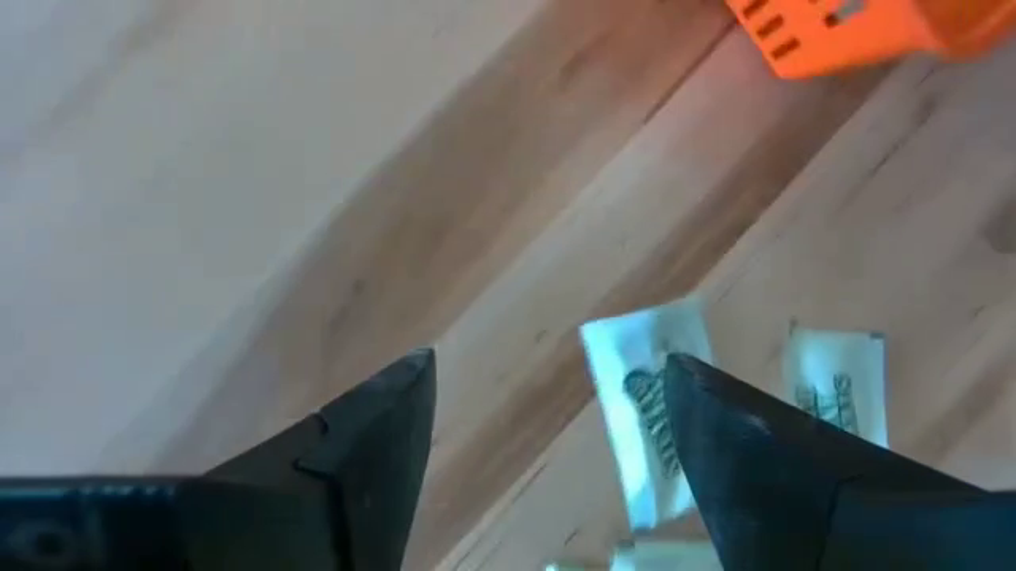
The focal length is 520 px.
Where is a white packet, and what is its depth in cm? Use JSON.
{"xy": [629, 341], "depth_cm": 14.8}
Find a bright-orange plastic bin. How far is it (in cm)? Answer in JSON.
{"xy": [819, 37], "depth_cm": 12.3}
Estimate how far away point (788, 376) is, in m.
0.155
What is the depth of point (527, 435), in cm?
14.6
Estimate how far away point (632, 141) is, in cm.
14.8
